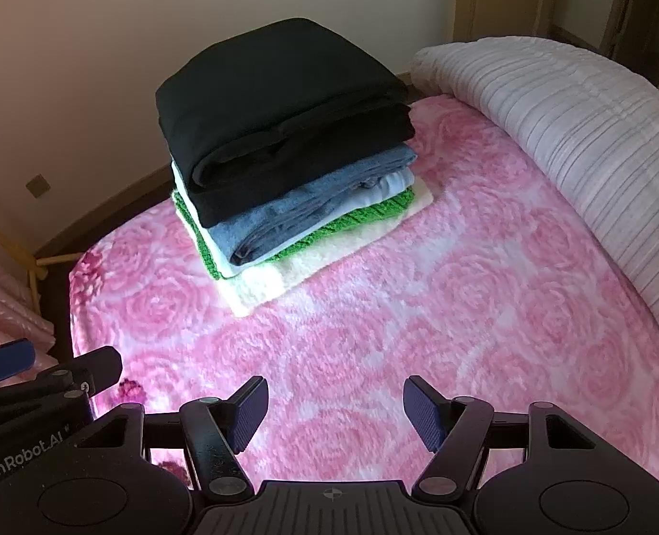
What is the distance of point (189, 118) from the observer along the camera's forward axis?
305 millimetres

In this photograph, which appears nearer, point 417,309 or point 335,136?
point 335,136

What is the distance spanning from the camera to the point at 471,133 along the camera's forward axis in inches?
24.82

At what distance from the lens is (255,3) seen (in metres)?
1.043

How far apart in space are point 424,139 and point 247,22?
3.121 feet

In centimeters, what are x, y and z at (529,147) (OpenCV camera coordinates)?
(35.9, -22.5, 55.4)

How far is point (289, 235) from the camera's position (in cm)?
39.7

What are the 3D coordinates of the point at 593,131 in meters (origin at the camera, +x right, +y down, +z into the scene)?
(0.454, -0.249, 0.469)

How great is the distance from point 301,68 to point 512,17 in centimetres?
185.6

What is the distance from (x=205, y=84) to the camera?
0.341 m

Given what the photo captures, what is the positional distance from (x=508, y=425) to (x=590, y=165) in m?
0.588

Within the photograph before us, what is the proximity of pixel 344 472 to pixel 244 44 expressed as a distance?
1.731 feet

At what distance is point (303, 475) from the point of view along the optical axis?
361 millimetres

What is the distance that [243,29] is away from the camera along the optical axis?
111.1 cm

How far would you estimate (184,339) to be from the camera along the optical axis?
452 millimetres

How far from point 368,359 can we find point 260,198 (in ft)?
0.765

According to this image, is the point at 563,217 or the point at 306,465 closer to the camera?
the point at 306,465

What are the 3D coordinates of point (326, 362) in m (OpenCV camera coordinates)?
(-0.004, 0.117, 0.435)

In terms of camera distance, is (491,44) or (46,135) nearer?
(491,44)

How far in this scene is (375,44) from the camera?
1.411m

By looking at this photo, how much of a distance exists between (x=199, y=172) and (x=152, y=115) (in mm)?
1205

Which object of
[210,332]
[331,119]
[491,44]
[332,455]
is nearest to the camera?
[331,119]

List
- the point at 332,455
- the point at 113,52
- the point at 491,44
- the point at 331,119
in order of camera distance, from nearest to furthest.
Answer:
the point at 331,119, the point at 332,455, the point at 491,44, the point at 113,52
